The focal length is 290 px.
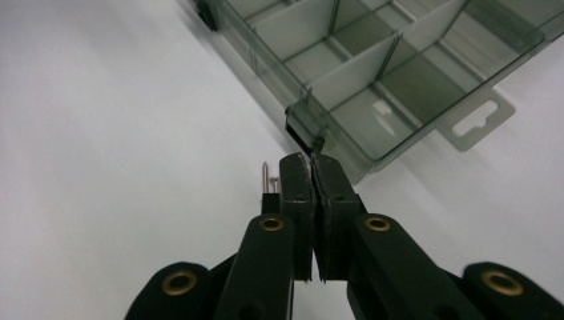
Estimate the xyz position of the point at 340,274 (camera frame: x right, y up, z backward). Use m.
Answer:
(0.015, -0.030, -0.076)

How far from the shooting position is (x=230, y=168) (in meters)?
0.17

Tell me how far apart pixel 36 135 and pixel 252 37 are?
0.14m

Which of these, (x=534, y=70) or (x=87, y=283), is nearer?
(x=87, y=283)

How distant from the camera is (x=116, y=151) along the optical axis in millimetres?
170

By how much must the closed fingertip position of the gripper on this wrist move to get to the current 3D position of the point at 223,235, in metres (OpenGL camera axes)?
(-0.039, -0.033, -0.040)

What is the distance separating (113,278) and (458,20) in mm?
278

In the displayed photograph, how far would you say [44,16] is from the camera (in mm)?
211

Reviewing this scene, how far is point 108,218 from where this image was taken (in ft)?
0.51

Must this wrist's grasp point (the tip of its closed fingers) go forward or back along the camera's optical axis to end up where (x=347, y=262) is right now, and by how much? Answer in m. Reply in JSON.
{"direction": "back", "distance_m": 0.038}

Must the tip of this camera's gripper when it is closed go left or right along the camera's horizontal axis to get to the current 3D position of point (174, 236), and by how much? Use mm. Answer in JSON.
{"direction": "left", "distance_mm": 65}

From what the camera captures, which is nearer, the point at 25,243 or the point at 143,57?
the point at 25,243

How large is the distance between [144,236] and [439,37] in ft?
0.74

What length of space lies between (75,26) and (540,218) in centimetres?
32.4

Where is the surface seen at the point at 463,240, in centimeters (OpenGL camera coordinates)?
(9.7, -4.3, -15.3)

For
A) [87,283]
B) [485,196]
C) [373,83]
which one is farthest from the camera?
[373,83]

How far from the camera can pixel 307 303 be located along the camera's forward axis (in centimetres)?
14.1

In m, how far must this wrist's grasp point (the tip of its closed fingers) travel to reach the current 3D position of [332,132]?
0.03

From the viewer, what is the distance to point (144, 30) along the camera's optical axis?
207 mm

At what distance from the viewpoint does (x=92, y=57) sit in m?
0.20

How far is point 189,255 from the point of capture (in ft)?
0.49

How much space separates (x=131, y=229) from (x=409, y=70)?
176 mm

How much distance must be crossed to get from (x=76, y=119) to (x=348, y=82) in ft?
0.55

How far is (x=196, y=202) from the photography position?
0.16m

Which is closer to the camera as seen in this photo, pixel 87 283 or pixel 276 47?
pixel 87 283

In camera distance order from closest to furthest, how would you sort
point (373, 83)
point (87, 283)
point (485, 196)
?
point (87, 283)
point (485, 196)
point (373, 83)

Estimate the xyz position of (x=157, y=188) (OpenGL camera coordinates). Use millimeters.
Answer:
(-69, -16, -162)
